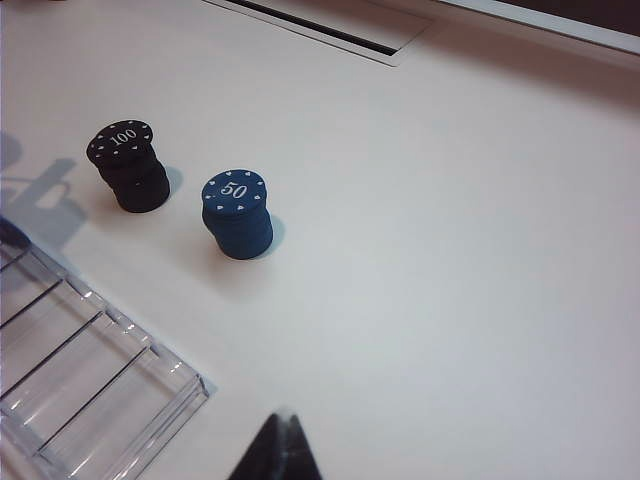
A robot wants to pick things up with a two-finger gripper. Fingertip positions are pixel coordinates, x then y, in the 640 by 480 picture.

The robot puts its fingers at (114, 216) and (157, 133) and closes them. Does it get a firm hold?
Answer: Yes

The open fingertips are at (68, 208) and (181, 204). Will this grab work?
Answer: No

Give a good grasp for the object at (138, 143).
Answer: [[88, 189], [179, 155]]

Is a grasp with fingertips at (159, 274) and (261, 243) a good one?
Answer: No

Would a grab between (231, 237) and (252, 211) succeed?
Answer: No

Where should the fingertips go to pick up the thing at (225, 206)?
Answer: [[191, 237], [287, 212]]

